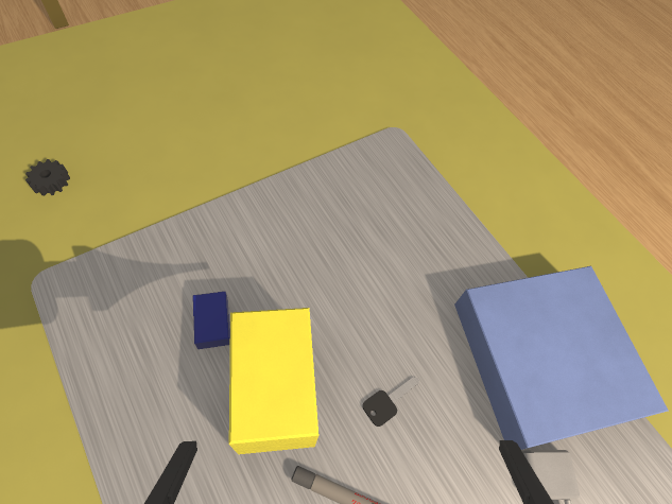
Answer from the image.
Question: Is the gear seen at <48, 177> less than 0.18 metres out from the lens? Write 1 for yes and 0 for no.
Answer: 0

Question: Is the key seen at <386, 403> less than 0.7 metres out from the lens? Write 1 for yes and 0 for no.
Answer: 1

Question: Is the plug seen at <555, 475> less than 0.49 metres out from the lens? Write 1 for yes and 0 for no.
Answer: 1

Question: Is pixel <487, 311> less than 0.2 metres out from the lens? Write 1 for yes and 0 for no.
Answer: 0

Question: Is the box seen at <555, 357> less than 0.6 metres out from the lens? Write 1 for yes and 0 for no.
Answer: 1

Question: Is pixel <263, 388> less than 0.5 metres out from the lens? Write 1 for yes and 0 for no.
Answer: 1

